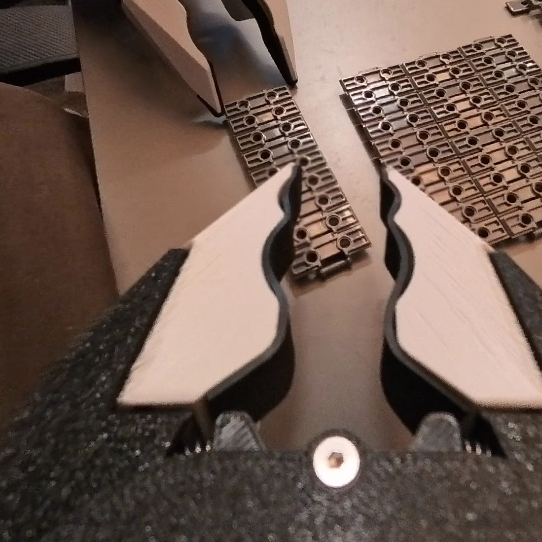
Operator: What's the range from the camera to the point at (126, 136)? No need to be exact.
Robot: Its depth is about 0.22 m.
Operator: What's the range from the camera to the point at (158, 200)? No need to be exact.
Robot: Its depth is about 0.21 m.
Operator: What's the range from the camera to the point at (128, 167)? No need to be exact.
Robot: Its depth is about 0.22 m.
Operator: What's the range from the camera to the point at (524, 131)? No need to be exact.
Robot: Its depth is about 0.18 m.
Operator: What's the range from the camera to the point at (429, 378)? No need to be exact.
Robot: Its depth is about 0.07 m.
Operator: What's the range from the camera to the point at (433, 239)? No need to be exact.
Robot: Its depth is about 0.09 m.
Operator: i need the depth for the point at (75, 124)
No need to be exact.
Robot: 0.24 m.
